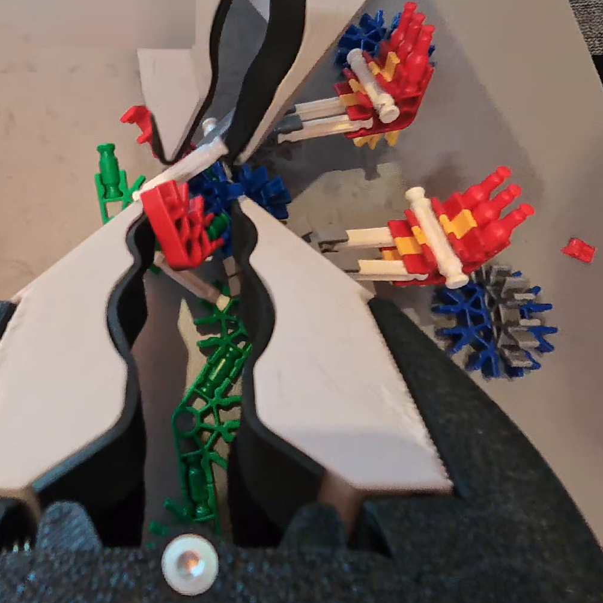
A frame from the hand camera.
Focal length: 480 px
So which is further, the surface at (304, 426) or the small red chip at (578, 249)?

The small red chip at (578, 249).

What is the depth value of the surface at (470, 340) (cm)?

~17.6 cm.

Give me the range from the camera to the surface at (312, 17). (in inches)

~4.6 in.

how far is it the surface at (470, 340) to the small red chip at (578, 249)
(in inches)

~2.2 in.

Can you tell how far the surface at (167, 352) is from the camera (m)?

~0.162 m.

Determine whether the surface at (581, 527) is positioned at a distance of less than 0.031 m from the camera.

No.

